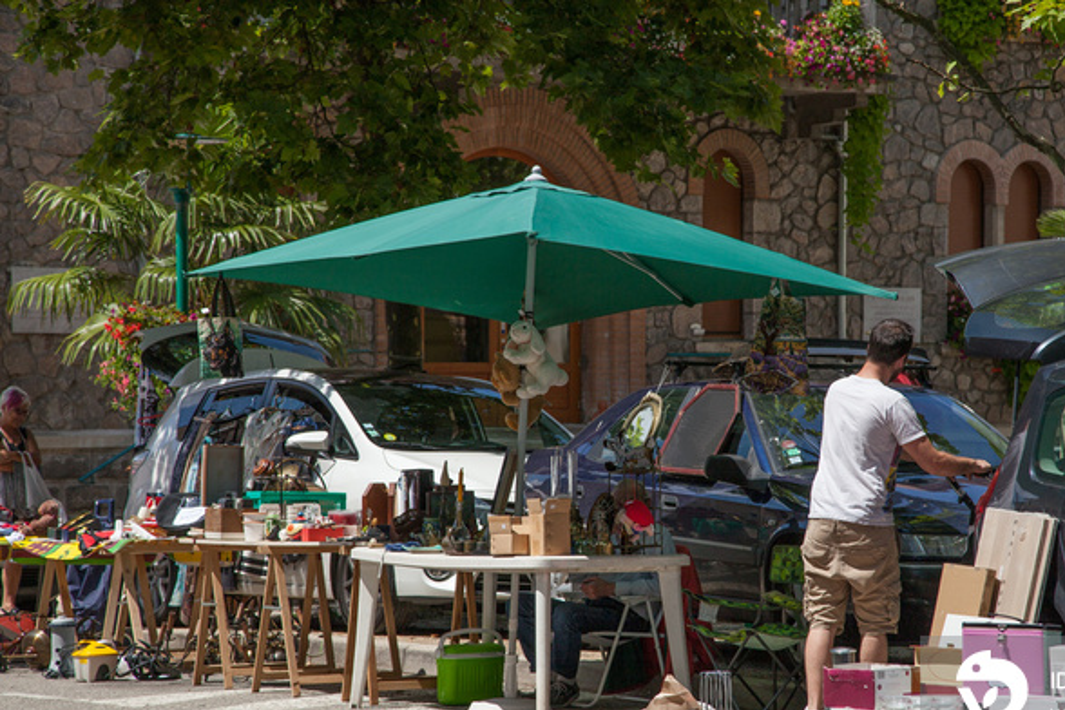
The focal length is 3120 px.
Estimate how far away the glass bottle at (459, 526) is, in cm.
1524.6
